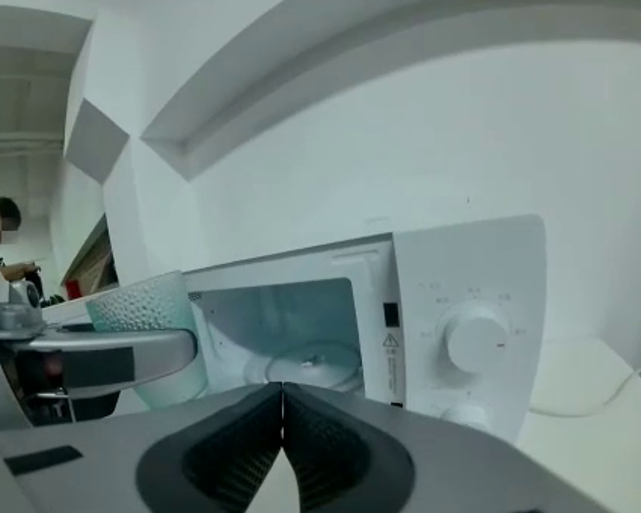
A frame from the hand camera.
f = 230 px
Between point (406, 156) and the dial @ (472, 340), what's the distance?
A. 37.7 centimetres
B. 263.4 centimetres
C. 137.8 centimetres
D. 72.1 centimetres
A. 37.7 centimetres
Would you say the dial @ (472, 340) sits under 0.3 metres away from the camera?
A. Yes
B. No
A. Yes
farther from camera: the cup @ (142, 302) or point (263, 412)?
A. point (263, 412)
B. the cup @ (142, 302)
B. the cup @ (142, 302)
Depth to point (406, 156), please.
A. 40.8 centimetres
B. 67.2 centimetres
A. 40.8 centimetres
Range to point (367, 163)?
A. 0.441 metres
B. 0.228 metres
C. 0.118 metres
A. 0.441 metres
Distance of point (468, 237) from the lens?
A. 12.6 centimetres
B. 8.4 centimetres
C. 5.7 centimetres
A. 12.6 centimetres
